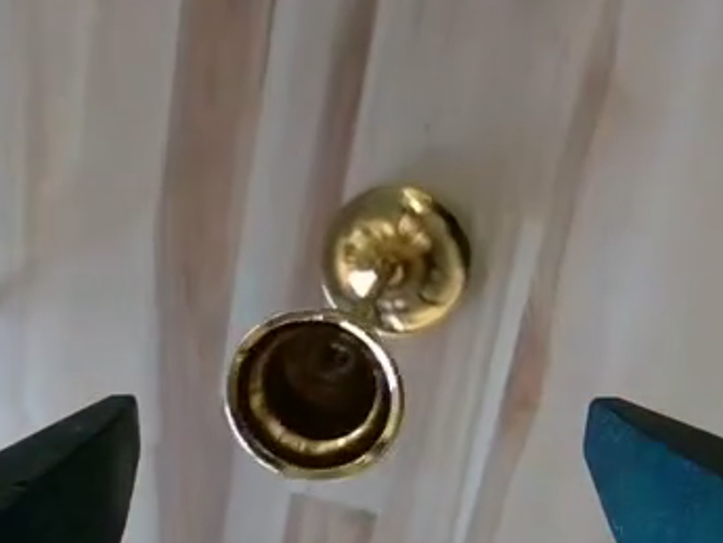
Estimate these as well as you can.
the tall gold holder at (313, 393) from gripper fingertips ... 24 millimetres.
